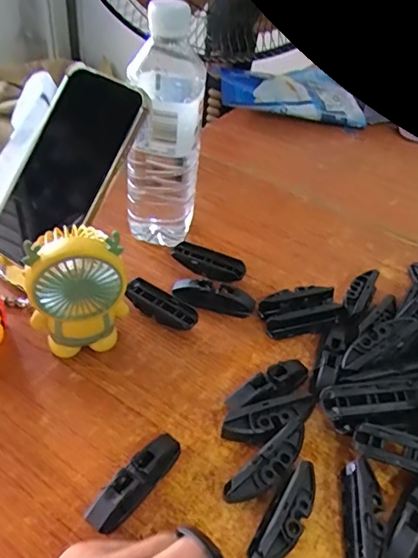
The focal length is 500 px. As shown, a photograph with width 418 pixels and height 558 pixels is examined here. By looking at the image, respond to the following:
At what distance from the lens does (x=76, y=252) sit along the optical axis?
32.6cm

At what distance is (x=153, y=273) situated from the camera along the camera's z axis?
46.3 centimetres

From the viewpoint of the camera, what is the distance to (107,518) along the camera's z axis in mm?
291

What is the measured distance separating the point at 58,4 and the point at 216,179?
1.018m

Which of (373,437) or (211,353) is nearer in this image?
(373,437)

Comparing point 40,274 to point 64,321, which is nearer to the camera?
point 40,274

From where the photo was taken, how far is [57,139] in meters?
0.417

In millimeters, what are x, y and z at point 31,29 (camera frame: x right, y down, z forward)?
(-524, -737, 1477)

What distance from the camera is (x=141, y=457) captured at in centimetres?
31.5

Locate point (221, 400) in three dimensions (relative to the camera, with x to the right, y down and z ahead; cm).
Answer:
(0.9, 9.2, 37.5)

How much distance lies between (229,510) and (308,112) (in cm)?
59.6

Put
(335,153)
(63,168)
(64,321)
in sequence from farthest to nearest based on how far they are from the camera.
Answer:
(335,153) → (63,168) → (64,321)

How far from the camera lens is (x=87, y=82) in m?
0.411

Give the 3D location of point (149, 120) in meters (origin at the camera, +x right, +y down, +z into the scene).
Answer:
(-0.050, -0.132, 0.417)

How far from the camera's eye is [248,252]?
51.4 cm

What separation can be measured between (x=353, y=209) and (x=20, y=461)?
43.9 centimetres

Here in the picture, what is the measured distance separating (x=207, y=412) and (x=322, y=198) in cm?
32.9

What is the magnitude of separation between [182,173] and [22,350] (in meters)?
0.198

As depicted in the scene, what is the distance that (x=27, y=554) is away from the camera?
0.934 ft

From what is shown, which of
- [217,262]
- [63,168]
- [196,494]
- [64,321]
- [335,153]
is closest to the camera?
[196,494]

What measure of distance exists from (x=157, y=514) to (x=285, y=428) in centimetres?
10.0

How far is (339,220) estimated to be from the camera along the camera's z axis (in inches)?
22.25

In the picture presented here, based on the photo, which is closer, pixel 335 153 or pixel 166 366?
pixel 166 366
